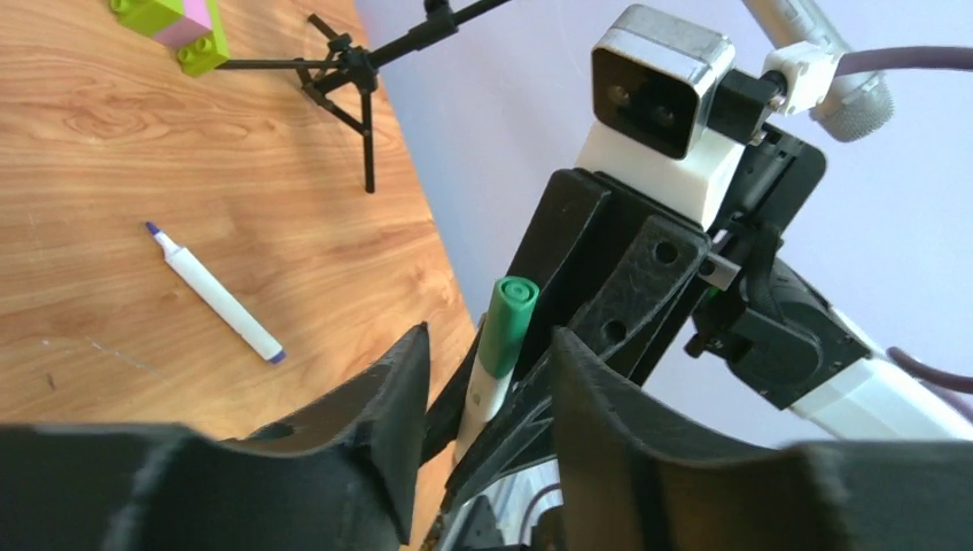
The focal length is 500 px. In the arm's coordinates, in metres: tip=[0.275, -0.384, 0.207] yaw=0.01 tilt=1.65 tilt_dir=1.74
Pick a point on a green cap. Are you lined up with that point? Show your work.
Green cap: at (515, 289)
Spot straight below the gripper: (69, 475)
Error right in the image: about -0.017 m, ignoring height (the point only appears right of the landing spot because of the viewpoint)
Error up in the image: about -0.003 m
Image right, in the arm's axes = (cos(yaw), sin(yaw)) = (cos(0.01), sin(0.01)) = (1.000, 0.010)
Image up, in the arm's axes = (-sin(yaw), cos(yaw)) = (-0.010, 1.000)
Move = error right * image right + error up * image up = -0.017 * (1.000, 0.010) + (-0.003) * (-0.010, 1.000) = (-0.017, -0.003) m
New position = tip + move = (0.275, -0.384) + (-0.017, -0.003) = (0.258, -0.387) m
Distance to move = sqrt((-0.017)^2 + (-0.003)^2) = 0.017 m
Lined up (within 0.02 m)? 0.017 < 0.02, so yes
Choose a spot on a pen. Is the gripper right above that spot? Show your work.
Pen: at (184, 263)
Spot straight below the gripper: (69, 475)
Error right in the image: about -0.019 m, ignoring height (the point only appears right of the landing spot because of the viewpoint)
Error up in the image: about 0.113 m
Image right, in the arm's axes = (cos(yaw), sin(yaw)) = (cos(0.01), sin(0.01)) = (1.000, 0.010)
Image up, in the arm's axes = (-sin(yaw), cos(yaw)) = (-0.010, 1.000)
Move = error right * image right + error up * image up = -0.019 * (1.000, 0.010) + 0.113 * (-0.010, 1.000) = (-0.020, 0.113) m
New position = tip + move = (0.275, -0.384) + (-0.020, 0.113) = (0.255, -0.271) m
Distance to move = sqrt((-0.020)^2 + 0.113^2) = 0.115 m
Lined up (within 0.02 m)? 0.115 >= 0.02, so no
